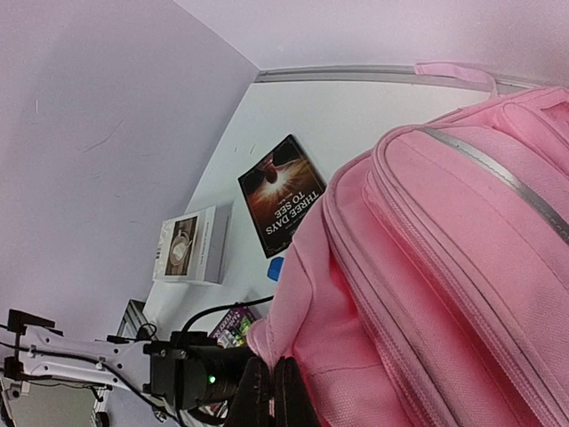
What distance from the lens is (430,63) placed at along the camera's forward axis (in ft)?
1.466

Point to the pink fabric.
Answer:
[427,294]

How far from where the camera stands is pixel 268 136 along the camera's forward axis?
0.655 meters

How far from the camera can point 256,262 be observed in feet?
1.802

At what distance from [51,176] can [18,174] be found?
8.1cm

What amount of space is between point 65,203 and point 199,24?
54.8 centimetres

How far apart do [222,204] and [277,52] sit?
0.391 meters

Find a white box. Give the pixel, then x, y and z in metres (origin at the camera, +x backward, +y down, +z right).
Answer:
[190,245], at (-0.632, 0.066, -0.186)

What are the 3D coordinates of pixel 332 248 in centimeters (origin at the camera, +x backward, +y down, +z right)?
(-15.7, 1.8, 2.8)

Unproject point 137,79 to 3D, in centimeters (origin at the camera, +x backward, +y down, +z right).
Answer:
(-61.7, -31.4, -32.8)

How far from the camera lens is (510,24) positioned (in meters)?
0.269

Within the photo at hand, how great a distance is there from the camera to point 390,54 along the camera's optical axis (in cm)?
48.7

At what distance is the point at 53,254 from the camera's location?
0.598 m

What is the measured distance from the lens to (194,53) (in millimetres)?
684

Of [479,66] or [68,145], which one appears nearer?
[479,66]

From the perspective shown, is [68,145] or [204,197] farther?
[204,197]

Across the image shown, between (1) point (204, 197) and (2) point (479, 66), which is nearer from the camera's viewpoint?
(2) point (479, 66)

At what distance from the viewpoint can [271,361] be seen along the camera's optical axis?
3.42 inches

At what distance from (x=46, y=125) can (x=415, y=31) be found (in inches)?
29.02
